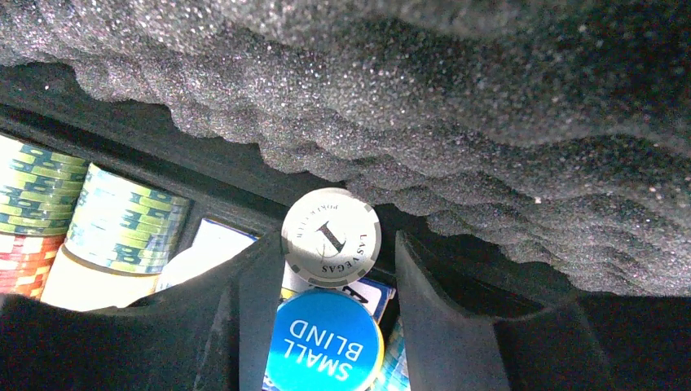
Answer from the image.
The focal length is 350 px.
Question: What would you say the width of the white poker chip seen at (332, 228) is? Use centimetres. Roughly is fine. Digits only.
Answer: 4

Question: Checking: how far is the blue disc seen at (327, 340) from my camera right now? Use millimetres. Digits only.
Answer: 149

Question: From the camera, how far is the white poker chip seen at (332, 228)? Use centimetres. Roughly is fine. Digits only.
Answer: 14

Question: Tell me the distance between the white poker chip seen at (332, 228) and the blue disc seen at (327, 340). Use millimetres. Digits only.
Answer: 50

